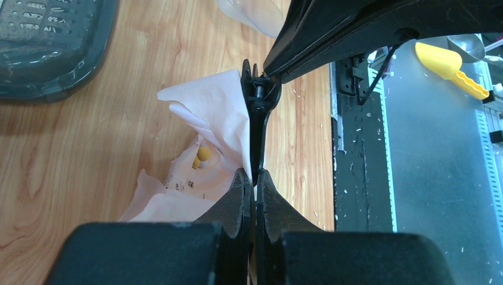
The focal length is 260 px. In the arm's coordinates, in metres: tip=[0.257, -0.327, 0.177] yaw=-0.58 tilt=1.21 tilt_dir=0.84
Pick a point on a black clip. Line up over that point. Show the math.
Black clip: at (261, 87)
Where the gripper would land: (197, 197)
Gap right in the picture ~ -0.001 m
Gap up in the picture ~ 0.049 m
Picture right, in the arm's axes = (cos(yaw), sin(yaw)) = (cos(-0.58), sin(-0.58)) = (0.836, -0.548)
Picture up, in the arm's axes = (-sin(yaw), cos(yaw)) = (0.548, 0.836)
Move = gap right * picture right + gap up * picture up = -0.001 * (0.836, -0.548) + 0.049 * (0.548, 0.836) = (0.026, 0.042) m
Target = tip + move = (0.257, -0.327) + (0.026, 0.042) = (0.283, -0.285) m
Length of the move = sqrt(0.026**2 + 0.042**2) = 0.049 m
Lined up already (within 0.02 m)? 0.049 >= 0.02, so no
